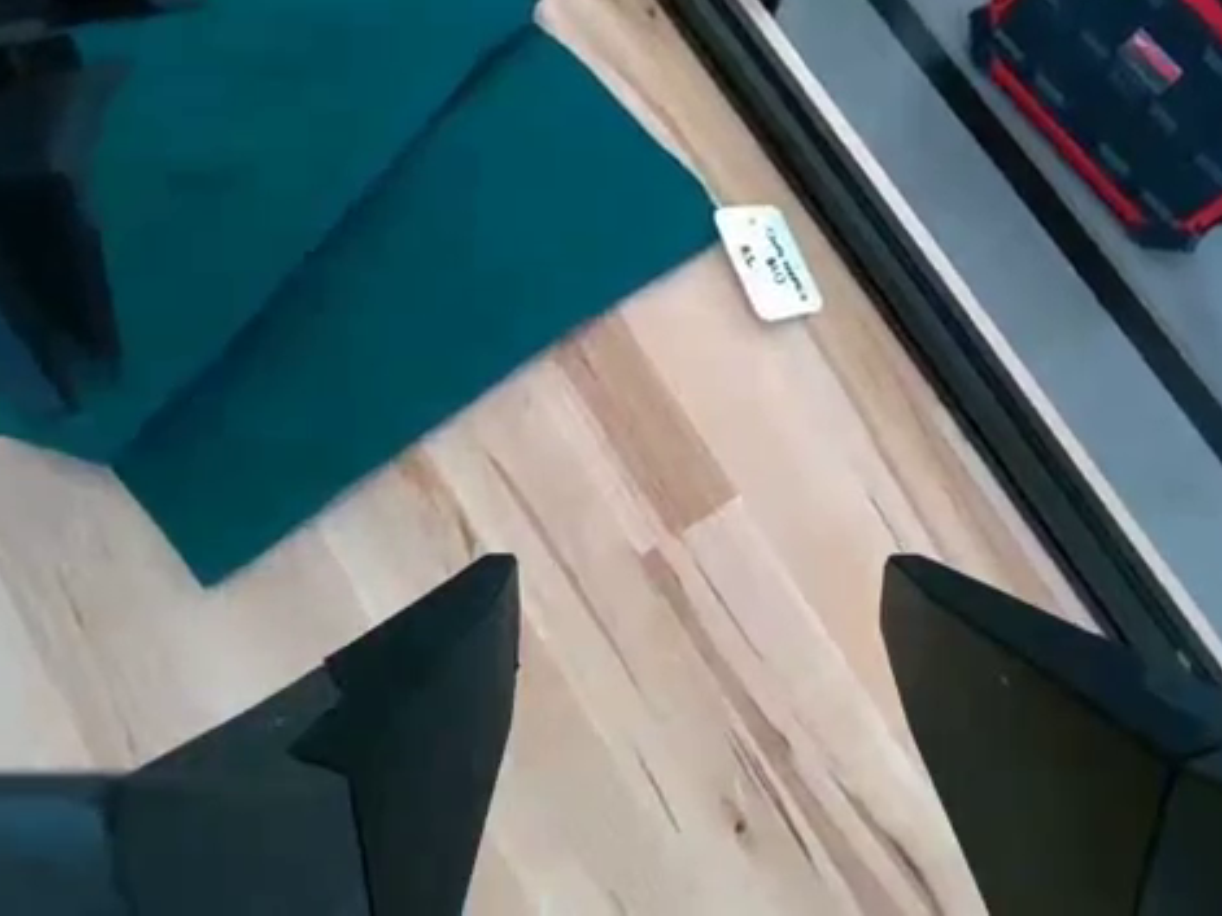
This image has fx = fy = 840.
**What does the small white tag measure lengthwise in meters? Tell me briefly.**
0.052 metres end to end.

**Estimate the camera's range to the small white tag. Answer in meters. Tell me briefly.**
Roughly 0.337 metres from the viewpoint.

